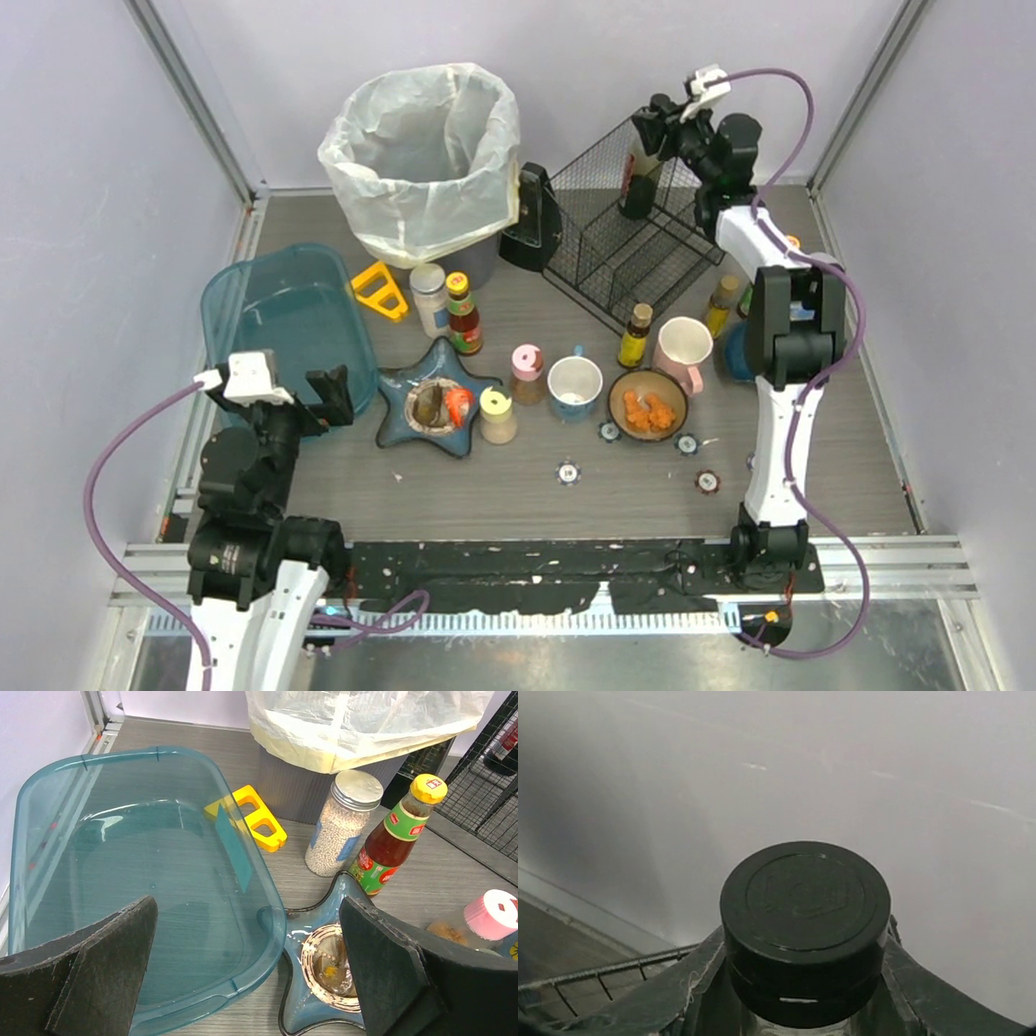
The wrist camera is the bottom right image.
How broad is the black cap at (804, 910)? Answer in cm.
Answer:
2.8 cm
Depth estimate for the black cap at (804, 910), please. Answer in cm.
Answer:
9.1 cm
